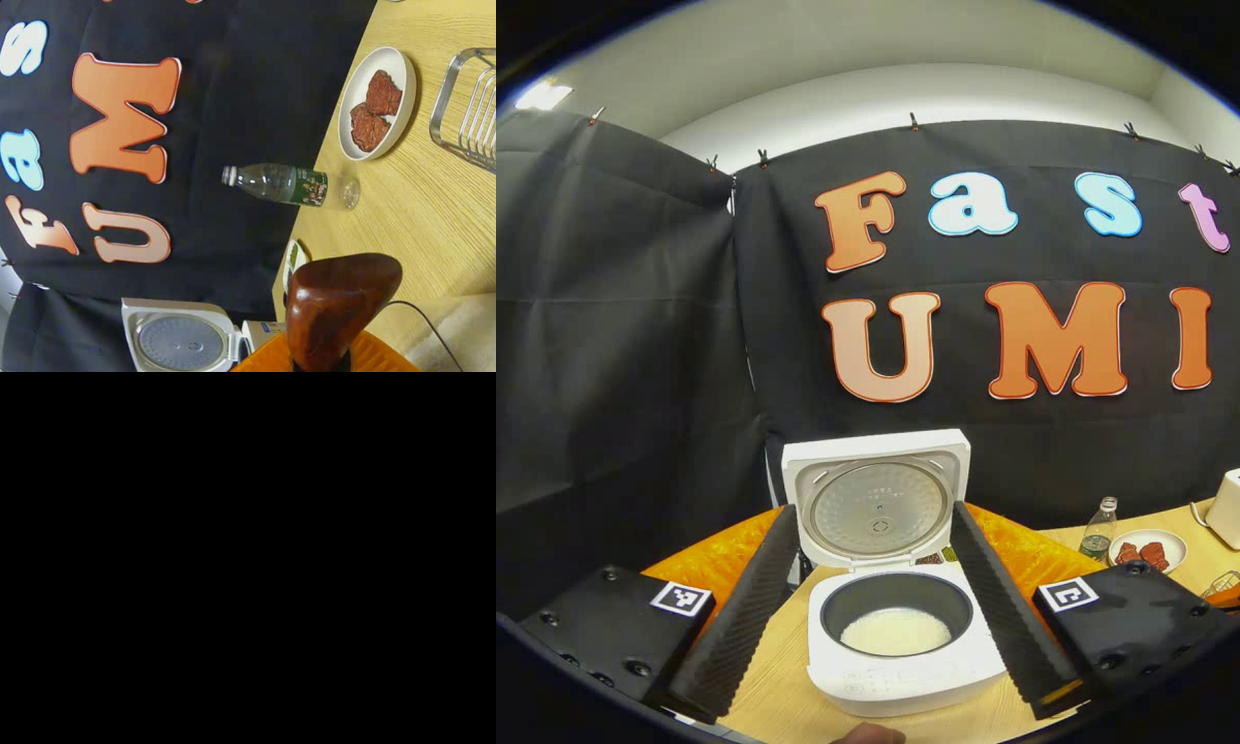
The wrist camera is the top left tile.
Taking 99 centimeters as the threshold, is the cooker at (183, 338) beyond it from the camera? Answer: No.
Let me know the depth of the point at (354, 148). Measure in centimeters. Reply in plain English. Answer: Measured from the camera, the point at (354, 148) is 46.0 centimeters away.
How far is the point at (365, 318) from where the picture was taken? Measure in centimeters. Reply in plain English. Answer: The distance between the lens and the point at (365, 318) is 7.5 centimeters.
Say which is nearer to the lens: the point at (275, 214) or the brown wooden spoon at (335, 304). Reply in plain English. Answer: Of the point at (275, 214) and the brown wooden spoon at (335, 304), the shallower in depth is the brown wooden spoon at (335, 304).
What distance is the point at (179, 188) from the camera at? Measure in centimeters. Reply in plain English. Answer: From where the picture was taken, the point at (179, 188) is about 84.0 centimeters away.
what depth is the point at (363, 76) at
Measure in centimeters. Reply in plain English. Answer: The point at (363, 76) lies at roughly 44.9 centimeters from the camera.
